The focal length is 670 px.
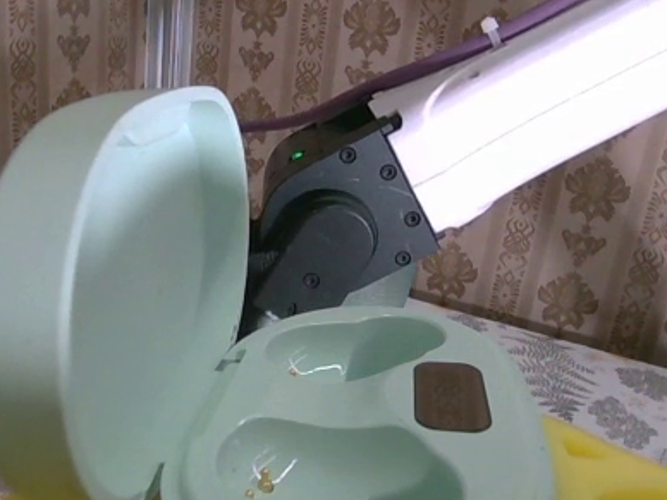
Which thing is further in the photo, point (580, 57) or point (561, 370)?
point (561, 370)

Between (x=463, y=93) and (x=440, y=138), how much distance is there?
1.9 centimetres

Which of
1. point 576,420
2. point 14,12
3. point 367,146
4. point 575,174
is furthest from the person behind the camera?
point 575,174

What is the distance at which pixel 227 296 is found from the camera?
0.101 metres

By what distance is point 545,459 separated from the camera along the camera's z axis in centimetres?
6.7

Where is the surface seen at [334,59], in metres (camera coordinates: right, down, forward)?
(0.001, -0.226, 0.782)

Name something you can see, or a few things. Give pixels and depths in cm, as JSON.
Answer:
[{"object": "mint green charging case", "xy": [365, 464], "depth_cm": 7.0}, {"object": "lid", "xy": [107, 301], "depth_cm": 7.0}]

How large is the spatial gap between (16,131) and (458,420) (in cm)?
70.3

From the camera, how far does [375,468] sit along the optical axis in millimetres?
69

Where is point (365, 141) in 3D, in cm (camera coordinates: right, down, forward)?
(1.2, -4.1, 25.4)

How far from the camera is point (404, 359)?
97 millimetres

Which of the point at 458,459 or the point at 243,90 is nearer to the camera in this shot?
the point at 458,459

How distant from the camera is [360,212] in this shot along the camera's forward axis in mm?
255

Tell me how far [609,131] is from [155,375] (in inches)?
9.40

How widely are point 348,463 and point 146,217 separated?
36mm

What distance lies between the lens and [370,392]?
7.7cm

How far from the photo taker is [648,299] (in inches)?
28.88

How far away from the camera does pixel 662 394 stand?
0.644 metres
